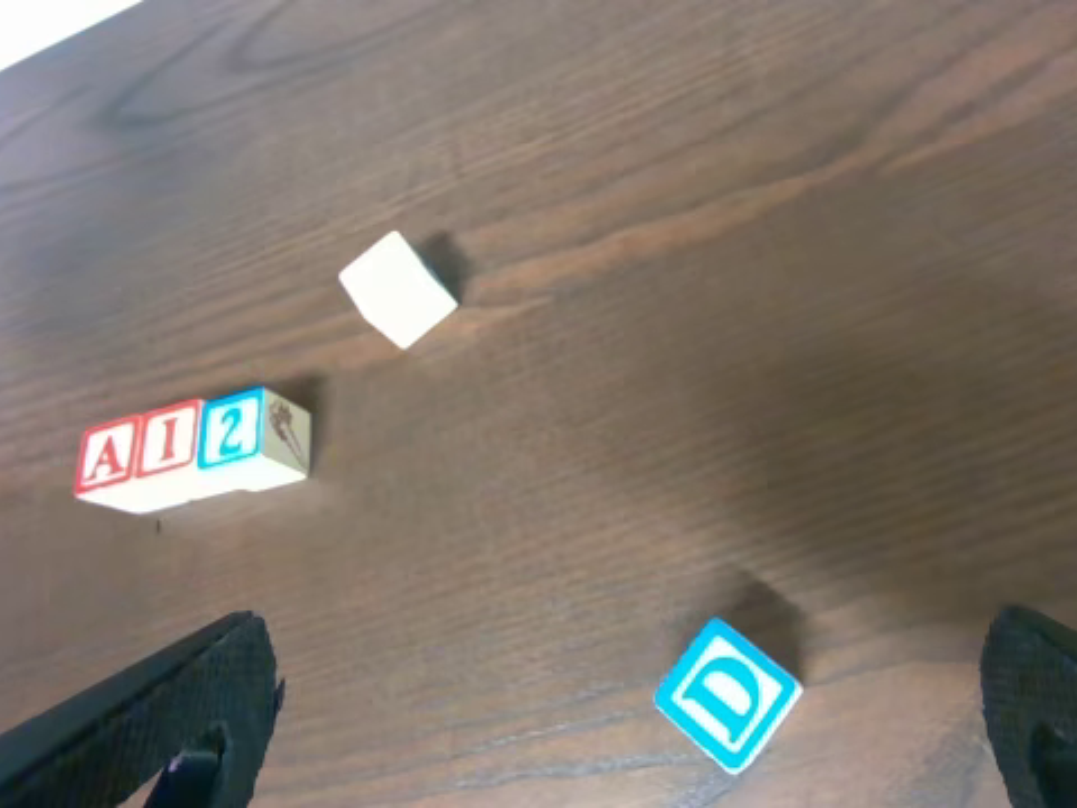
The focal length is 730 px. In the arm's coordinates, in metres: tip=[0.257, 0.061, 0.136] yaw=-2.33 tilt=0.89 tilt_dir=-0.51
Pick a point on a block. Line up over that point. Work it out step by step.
Block: at (725, 696)
Going straight down, the gripper lands at: (742, 699)
Gap right in the image ≈ -0.005 m
Gap up in the image ≈ 0.001 m
Image right, in the arm's axes = (cos(yaw), sin(yaw)) = (cos(-2.33), sin(-2.33)) = (-0.688, -0.725)
Image up, in the arm's axes = (-sin(yaw), cos(yaw)) = (0.725, -0.688)
Move = gap right · image right + gap up · image up = -0.005 · (-0.688, -0.725) + 0.001 · (0.725, -0.688) = (0.004, 0.003) m
Goal = tip + move = (0.257, 0.061) + (0.004, 0.003) = (0.261, 0.064) m
Length of the move = √(0.004² + 0.003²) = 0.005 m
Already lined up (within 0.02 m)? 0.005 < 0.02, so yes
